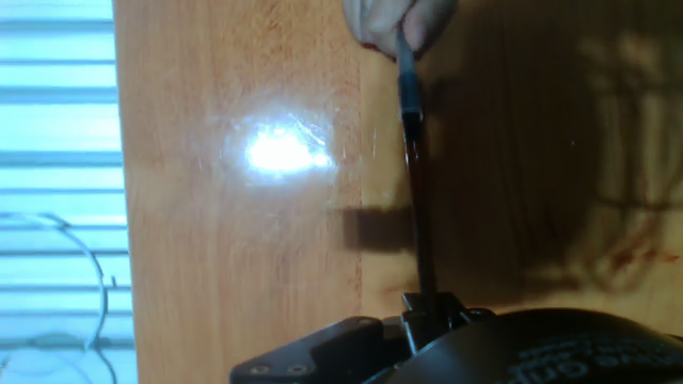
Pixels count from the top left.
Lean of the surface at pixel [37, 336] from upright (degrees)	89
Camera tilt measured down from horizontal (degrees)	83
